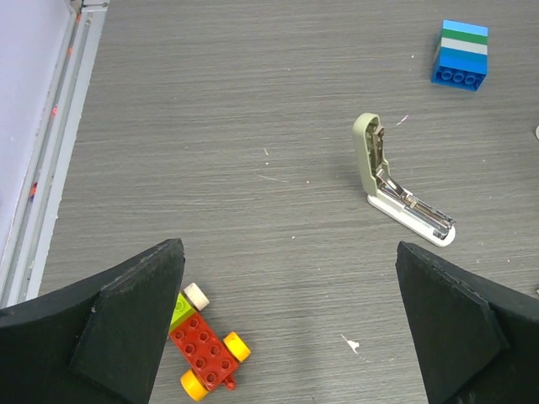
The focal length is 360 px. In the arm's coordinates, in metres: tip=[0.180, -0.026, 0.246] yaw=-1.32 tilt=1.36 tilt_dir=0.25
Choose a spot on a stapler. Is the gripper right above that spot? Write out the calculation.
Stapler: pixel (391, 198)
Spot straight below the gripper: (288, 333)
Gap right in the picture ≈ 0.111 m
Gap up in the picture ≈ 0.136 m
Picture right, in the arm's axes = (cos(yaw), sin(yaw)) = (cos(-1.32), sin(-1.32)) = (0.248, -0.969)
Picture up, in the arm's axes = (-sin(yaw), cos(yaw)) = (0.969, 0.248)
Move = gap right * picture right + gap up * picture up = 0.111 * (0.248, -0.969) + 0.136 * (0.969, 0.248) = (0.159, -0.074) m
Goal = tip + move = (0.180, -0.026) + (0.159, -0.074) = (0.339, -0.100) m
Distance to move = sqrt(0.159^2 + (-0.074)^2) = 0.175 m
Lined up (within 0.02 m)? 0.175 >= 0.02, so no
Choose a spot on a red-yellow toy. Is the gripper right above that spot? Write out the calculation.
Red-yellow toy: pixel (215, 357)
Spot straight below the gripper: (288, 333)
Gap right in the picture ≈ -0.065 m
Gap up in the picture ≈ -0.025 m
Picture right, in the arm's axes = (cos(yaw), sin(yaw)) = (cos(-1.32), sin(-1.32)) = (0.248, -0.969)
Picture up, in the arm's axes = (-sin(yaw), cos(yaw)) = (0.969, 0.248)
Move = gap right * picture right + gap up * picture up = -0.065 * (0.248, -0.969) + (-0.025) * (0.969, 0.248) = (-0.040, 0.057) m
Goal = tip + move = (0.180, -0.026) + (-0.040, 0.057) = (0.140, 0.031) m
Distance to move = sqrt((-0.040)^2 + 0.057^2) = 0.070 m
Lined up (within 0.02 m)? 0.070 >= 0.02, so no
